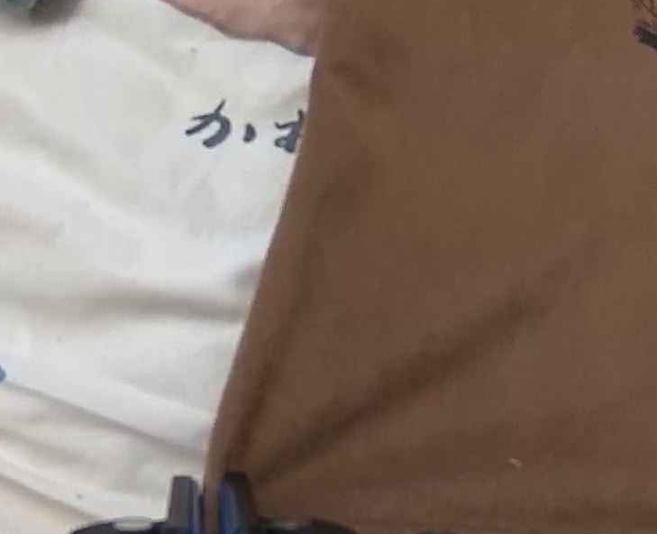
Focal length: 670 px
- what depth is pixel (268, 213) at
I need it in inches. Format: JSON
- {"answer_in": 8.5}
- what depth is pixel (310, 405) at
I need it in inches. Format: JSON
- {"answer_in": 7.4}
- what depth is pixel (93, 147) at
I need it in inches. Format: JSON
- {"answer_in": 8.1}
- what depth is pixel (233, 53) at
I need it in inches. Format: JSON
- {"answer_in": 9.1}
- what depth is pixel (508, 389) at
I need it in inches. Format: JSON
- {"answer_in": 8.3}
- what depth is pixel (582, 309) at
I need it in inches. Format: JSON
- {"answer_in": 9.0}
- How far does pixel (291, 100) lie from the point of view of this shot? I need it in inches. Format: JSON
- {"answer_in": 9.2}
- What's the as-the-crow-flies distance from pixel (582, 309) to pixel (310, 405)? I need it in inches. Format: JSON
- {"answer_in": 4.2}
